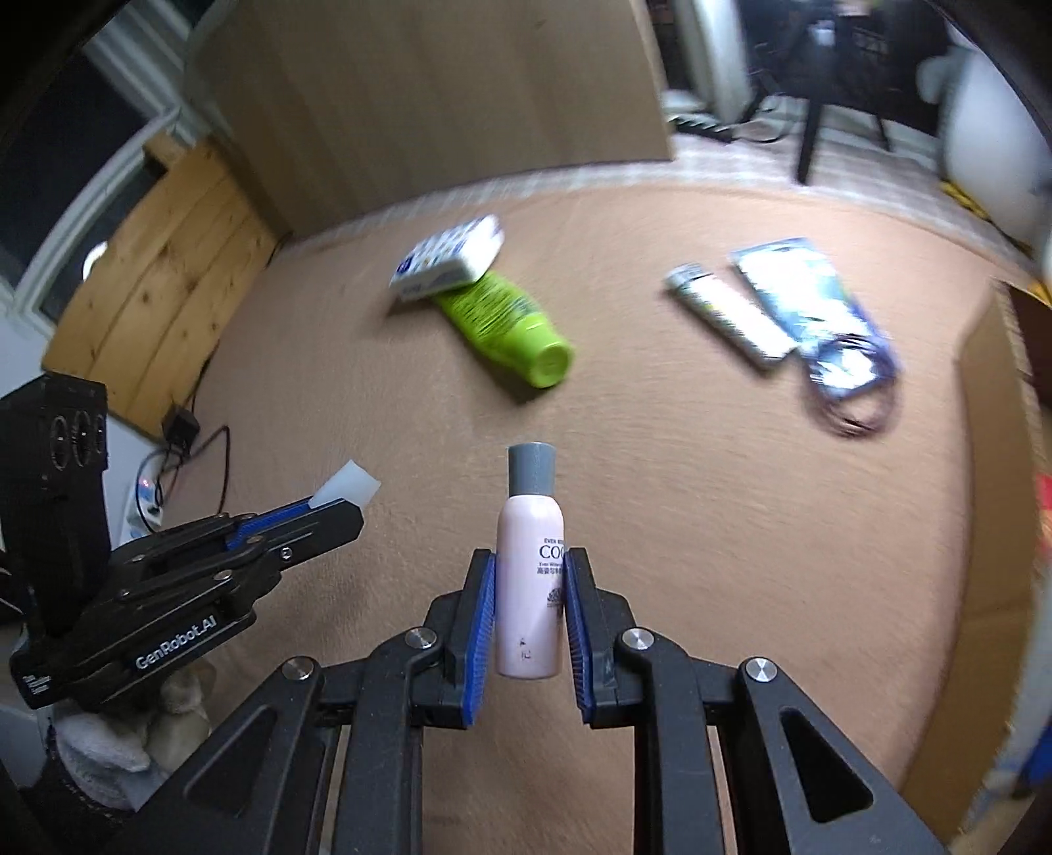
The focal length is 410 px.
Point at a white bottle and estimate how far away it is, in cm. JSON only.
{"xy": [531, 547], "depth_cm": 11.3}
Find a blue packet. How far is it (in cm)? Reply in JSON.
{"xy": [794, 280], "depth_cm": 18.1}
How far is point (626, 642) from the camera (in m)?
0.077
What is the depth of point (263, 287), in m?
0.488
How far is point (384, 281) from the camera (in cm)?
33.3
